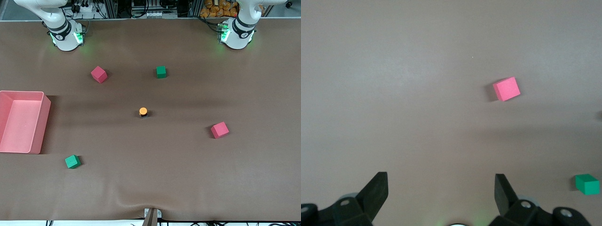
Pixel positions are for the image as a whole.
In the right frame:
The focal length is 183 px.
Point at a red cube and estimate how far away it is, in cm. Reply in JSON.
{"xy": [506, 89], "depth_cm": 57.0}
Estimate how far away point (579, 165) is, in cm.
66.9
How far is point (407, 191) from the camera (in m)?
0.700
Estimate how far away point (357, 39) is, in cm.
61.4
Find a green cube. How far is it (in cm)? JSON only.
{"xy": [587, 183], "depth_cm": 62.6}
